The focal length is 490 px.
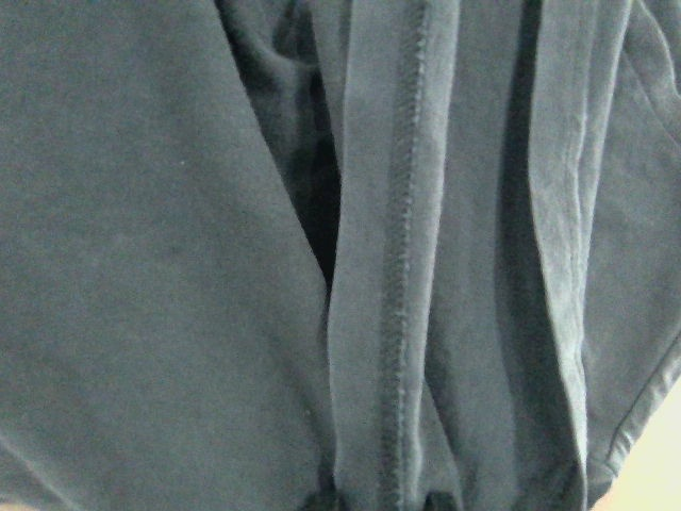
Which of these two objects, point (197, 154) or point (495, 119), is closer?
point (197, 154)

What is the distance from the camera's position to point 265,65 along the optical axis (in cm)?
16.1

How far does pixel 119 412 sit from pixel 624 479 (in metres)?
0.19

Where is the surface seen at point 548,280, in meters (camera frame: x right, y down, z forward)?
(0.073, 0.009, 0.175)

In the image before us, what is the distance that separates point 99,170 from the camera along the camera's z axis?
14.1 cm

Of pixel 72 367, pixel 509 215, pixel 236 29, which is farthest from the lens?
pixel 509 215

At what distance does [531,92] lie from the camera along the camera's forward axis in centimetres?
18.5

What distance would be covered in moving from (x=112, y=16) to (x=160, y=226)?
0.06m

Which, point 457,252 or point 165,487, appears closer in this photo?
point 165,487

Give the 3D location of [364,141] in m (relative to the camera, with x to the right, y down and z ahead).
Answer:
(0.007, -0.033, 0.142)

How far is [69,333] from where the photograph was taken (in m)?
0.14

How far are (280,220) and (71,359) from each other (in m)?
0.07

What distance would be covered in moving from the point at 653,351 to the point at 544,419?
0.206ft

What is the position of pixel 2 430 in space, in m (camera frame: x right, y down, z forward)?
(-0.093, 0.049, 0.134)

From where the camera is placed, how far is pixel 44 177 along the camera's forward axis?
0.14 meters

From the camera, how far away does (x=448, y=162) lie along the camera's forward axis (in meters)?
0.17

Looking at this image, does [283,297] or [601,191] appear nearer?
[283,297]

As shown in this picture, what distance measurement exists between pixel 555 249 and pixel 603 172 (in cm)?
4.3

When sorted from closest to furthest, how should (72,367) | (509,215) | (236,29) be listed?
1. (72,367)
2. (236,29)
3. (509,215)

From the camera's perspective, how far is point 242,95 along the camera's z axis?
0.489ft

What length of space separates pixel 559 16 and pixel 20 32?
184 millimetres

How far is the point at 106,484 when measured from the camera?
0.14 m

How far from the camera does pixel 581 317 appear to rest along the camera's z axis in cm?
18.4
